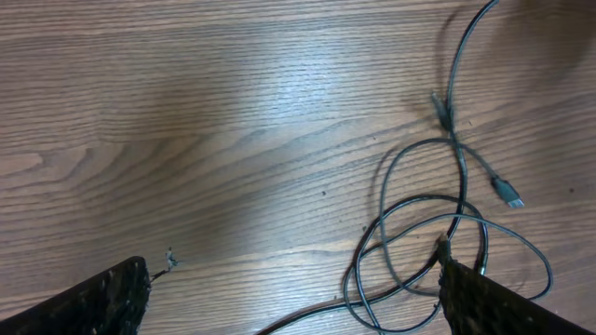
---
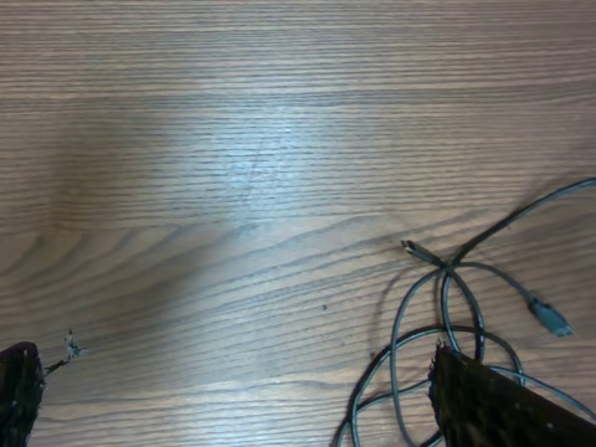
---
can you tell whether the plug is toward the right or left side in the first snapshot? Right.
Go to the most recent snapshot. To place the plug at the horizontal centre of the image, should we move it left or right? Left.
